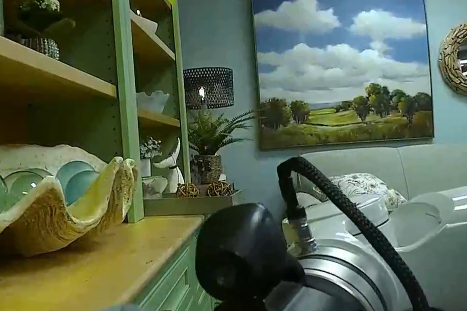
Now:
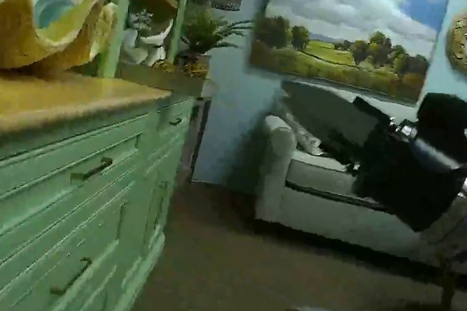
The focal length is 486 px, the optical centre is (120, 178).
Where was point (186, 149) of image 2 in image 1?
hidden
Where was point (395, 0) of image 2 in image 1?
[377, 50]
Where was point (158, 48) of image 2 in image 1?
[173, 169]
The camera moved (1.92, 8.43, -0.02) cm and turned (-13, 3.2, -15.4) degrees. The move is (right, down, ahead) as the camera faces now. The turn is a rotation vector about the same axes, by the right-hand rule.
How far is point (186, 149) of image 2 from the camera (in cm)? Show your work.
Match in image 1: hidden, so can't triangulate
Estimated depth ~ 320.8 cm
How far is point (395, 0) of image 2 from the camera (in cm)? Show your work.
Match in image 1: (377, 50)
Lens distortion: too large to triangulate
Estimated depth ~ 305.8 cm
